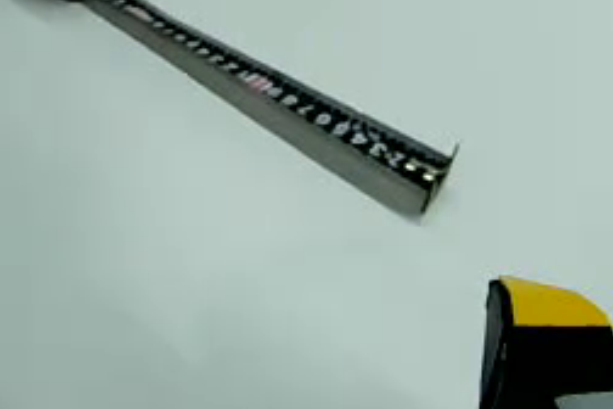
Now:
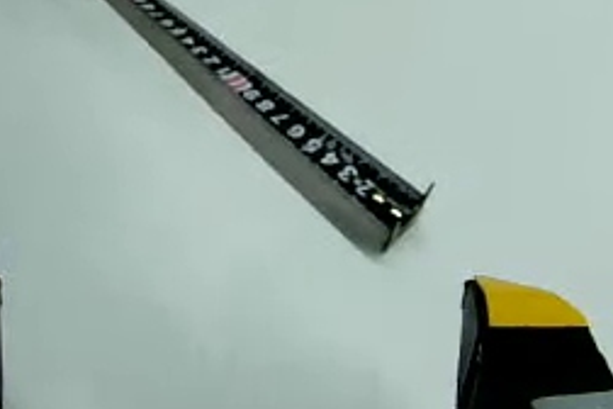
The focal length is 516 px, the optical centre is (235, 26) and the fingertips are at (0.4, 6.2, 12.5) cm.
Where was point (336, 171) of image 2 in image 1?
[367, 149]
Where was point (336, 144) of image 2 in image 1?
[362, 126]
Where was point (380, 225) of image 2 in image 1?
[418, 189]
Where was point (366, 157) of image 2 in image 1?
[391, 132]
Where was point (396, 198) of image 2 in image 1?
[426, 163]
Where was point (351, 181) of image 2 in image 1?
[382, 155]
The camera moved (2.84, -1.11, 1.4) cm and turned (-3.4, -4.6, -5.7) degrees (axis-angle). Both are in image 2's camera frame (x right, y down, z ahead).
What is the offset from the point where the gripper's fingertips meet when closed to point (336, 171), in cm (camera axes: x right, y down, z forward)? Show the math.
Same point in image 1: (367, 149)
Lens distortion: small
Without the rotation = (367, 149) rotated by (3.4, 4.6, 5.7) degrees = (398, 134)
Shift in x = 398 - 336 = 62 px
Pixels from centre = 398 - 235 = 163 px
Depth = (focal length * move right - pixels from centre * move ahead) / shift = (516 * 2.84 - 163 * 1.4) / 62 = (1465.44 - 228.2) / 62 = 1237.24 / 62 = 20.0 cm
Right of the camera ~ 4.1 cm
Down from the camera ~ 5.8 cm
Offset = (right, down, depth) - fingertips = (4.1, 5.8, 20.0) - (0.4, 6.2, 12.5) = (3.7, -0.4, 7.5) cm
Would the fingertips close on that exact spot? no
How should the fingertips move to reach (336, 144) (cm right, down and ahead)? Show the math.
Same point in image 1: (362, 126)
Lens distortion: small
Without the rotation = (362, 126) rotated by (3.4, 4.6, 5.7) degrees = (396, 111)
Shift in x = 396 - 336 = 60 px
Pixels from centre = 396 - 235 = 161 px
Depth = (focal length * move right - pixels from centre * move ahead) / shift = (516 * 2.84 - 161 * 1.4) / 60 = (1465.44 - 225.4) / 60 = 1240.04 / 60 = 20.7 cm
Right of the camera ~ 4.2 cm
Down from the camera ~ 4.9 cm
Offset = (right, down, depth) - fingertips = (4.2, 4.9, 20.7) - (0.4, 6.2, 12.5) = (3.8, -1.3, 8.2) cm
Would the fingertips close on that exact spot? no
